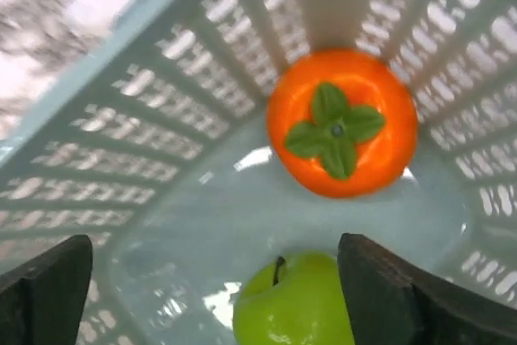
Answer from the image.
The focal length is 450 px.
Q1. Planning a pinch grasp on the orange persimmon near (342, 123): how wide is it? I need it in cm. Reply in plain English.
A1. The span of the orange persimmon near (342, 123) from edge to edge is 8.3 centimeters.

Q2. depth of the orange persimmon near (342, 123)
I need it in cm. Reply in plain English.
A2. Measured from the camera, the orange persimmon near (342, 123) is 24.3 centimeters away.

